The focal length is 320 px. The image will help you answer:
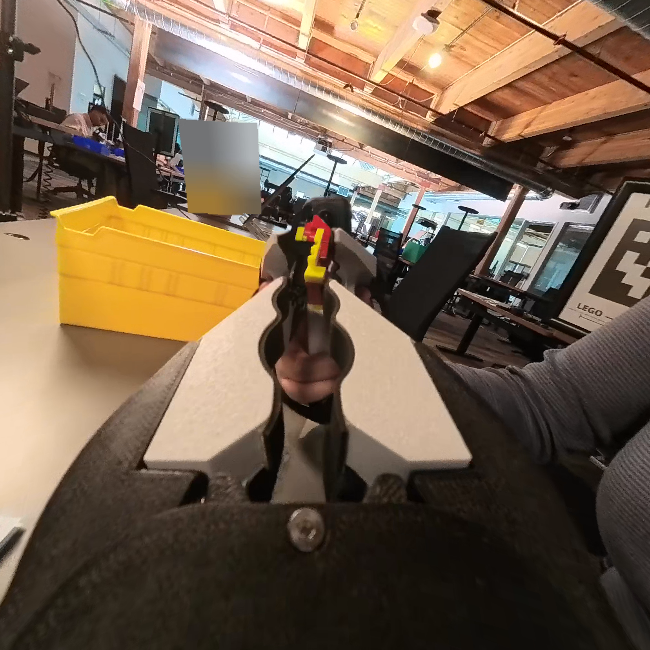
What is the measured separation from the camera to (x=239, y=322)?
0.10 metres

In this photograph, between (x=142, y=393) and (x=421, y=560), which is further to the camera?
(x=142, y=393)

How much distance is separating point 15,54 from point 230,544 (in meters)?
0.87

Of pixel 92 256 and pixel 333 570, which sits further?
pixel 92 256

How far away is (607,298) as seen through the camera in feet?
2.12

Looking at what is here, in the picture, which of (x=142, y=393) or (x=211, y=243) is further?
(x=211, y=243)

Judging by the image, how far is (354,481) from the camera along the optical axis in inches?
9.00

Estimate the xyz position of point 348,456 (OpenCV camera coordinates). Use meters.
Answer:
(0.005, 0.030, 0.075)

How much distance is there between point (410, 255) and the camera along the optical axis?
177.37 inches

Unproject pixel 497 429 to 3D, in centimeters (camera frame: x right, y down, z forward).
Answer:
(3.8, 2.3, 7.4)

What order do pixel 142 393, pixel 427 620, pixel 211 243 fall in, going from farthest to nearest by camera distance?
pixel 211 243
pixel 142 393
pixel 427 620

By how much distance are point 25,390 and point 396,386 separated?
25.4 centimetres

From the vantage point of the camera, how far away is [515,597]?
46 mm

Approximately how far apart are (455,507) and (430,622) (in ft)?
0.06

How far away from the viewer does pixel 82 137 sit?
9.889ft

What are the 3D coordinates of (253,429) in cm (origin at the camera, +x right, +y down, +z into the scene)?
(-1.6, 2.3, 7.0)

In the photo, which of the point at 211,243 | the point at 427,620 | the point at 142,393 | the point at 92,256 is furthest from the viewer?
the point at 211,243

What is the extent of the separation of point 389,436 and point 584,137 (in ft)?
23.27

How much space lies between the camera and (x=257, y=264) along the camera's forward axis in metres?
0.51

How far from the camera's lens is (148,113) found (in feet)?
7.67

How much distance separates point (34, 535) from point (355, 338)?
0.08 metres

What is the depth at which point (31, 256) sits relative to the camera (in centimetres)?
39.8

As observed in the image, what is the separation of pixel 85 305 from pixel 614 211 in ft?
2.89
